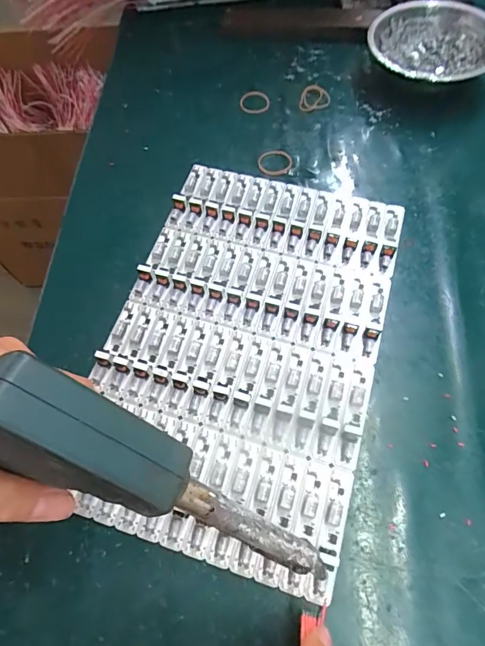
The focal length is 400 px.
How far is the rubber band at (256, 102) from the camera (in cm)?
41.3
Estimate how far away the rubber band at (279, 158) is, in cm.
37.7
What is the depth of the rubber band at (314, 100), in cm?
41.0
